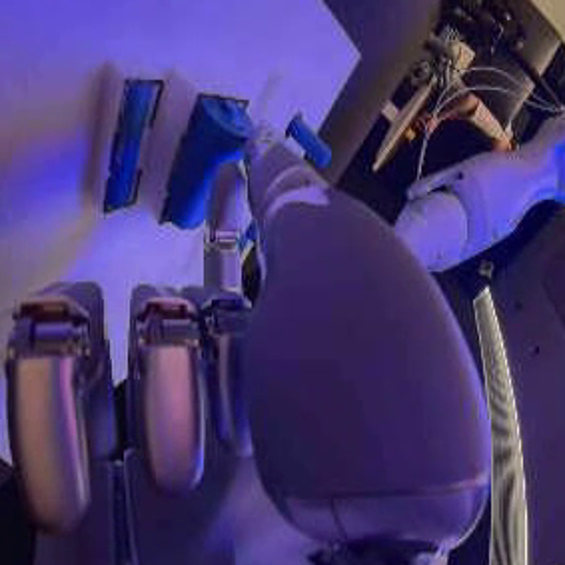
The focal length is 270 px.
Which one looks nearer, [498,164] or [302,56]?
[302,56]

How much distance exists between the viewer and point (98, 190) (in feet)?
0.364

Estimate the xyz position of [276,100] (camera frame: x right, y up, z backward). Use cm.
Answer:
(-0.3, 11.2, -19.0)

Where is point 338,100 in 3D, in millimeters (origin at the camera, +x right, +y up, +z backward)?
(72, 179, -302)

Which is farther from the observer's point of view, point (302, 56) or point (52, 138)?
point (302, 56)

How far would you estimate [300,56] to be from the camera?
0.176 m

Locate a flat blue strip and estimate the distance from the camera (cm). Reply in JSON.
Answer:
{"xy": [130, 144], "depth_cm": 10.2}

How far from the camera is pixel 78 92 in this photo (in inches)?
2.84

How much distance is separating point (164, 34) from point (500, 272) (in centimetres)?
338.4

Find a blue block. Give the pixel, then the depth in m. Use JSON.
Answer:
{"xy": [204, 162], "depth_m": 0.121}

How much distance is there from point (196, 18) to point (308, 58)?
12.1cm

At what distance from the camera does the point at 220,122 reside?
0.110m

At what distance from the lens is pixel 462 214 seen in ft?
1.206

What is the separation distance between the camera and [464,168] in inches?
15.01

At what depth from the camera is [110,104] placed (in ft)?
0.287

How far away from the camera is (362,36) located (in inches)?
9.34

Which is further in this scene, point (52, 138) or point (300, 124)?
point (300, 124)

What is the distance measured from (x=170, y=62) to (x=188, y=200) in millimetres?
57
